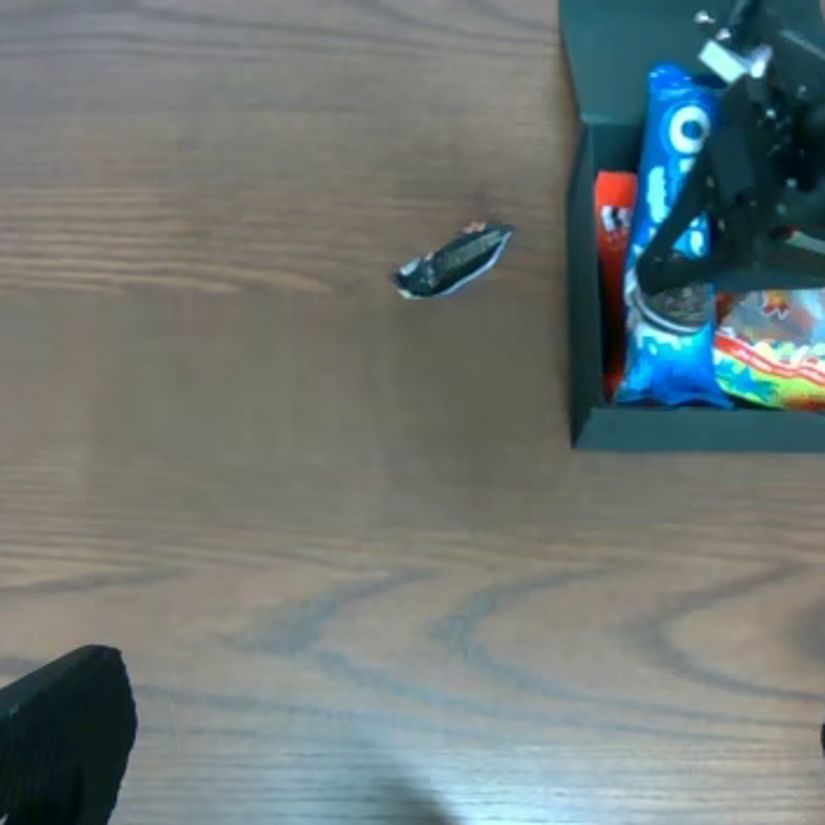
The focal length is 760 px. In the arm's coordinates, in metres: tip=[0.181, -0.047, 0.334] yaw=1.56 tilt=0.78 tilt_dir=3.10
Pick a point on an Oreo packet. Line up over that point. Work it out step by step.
Oreo packet: at (671, 323)
Going straight down, the gripper lands at: (452, 679)
Error right in the picture ~ 0.103 m
Error up in the picture ~ 0.166 m
Picture right, in the arm's axes = (cos(yaw), sin(yaw)) = (cos(1.56), sin(1.56)) = (0.011, 1.000)
Picture up, in the arm's axes = (-sin(yaw), cos(yaw)) = (-1.000, 0.011)
Move = error right * picture right + error up * picture up = 0.103 * (0.011, 1.000) + 0.166 * (-1.000, 0.011) = (-0.165, 0.105) m
Goal = tip + move = (0.181, -0.047) + (-0.165, 0.105) = (0.016, 0.058) m
Length of the move = sqrt((-0.165)**2 + 0.105**2) = 0.196 m
Lined up already (within 0.02 m)? 0.196 >= 0.02, so no
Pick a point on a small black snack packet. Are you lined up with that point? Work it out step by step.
Small black snack packet: at (438, 272)
Going straight down, the gripper lands at: (452, 679)
Error right in the picture ~ -0.014 m
Error up in the picture ~ 0.243 m
Picture right, in the arm's axes = (cos(yaw), sin(yaw)) = (cos(1.56), sin(1.56)) = (0.011, 1.000)
Picture up, in the arm's axes = (-sin(yaw), cos(yaw)) = (-1.000, 0.011)
Move = error right * picture right + error up * picture up = -0.014 * (0.011, 1.000) + 0.243 * (-1.000, 0.011) = (-0.243, -0.011) m
Goal = tip + move = (0.181, -0.047) + (-0.243, -0.011) = (-0.062, -0.058) m
Length of the move = sqrt((-0.243)**2 + (-0.011)**2) = 0.243 m
Lined up (within 0.02 m)? 0.243 >= 0.02, so no
